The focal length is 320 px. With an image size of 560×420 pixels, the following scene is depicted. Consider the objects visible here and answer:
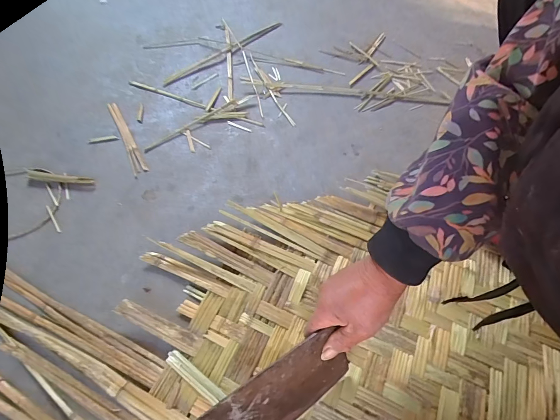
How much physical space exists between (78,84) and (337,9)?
30.50 inches

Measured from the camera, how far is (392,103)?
72.9cm

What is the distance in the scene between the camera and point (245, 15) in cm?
96.9

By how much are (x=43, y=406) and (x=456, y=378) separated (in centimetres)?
50.7

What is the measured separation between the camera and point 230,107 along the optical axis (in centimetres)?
72.8

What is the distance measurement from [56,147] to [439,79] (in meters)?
0.861

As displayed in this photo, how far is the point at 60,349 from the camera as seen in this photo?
1.348 feet

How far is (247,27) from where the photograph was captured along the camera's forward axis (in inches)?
37.12

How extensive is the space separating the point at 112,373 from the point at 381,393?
0.331m

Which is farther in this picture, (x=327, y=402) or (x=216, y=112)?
(x=216, y=112)

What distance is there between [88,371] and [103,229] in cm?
23.6

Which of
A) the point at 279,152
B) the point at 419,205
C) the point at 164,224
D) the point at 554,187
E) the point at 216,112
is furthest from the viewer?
the point at 216,112

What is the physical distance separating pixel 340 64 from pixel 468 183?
25.81 inches

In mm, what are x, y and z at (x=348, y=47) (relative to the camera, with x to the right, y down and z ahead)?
(182, -431, 853)

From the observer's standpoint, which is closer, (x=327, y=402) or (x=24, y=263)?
(x=327, y=402)

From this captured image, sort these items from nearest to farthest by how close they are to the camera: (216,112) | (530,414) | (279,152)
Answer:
(530,414) < (279,152) < (216,112)

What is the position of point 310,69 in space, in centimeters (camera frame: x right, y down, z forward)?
(7.6, -35.4, 81.6)

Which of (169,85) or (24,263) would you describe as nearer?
(24,263)

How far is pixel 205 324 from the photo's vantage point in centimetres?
44.3

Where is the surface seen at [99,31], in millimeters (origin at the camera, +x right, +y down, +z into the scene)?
(-527, -521, 941)

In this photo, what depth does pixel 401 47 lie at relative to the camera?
0.847 m

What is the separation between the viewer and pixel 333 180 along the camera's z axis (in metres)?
0.602

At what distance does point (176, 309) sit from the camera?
46.3cm
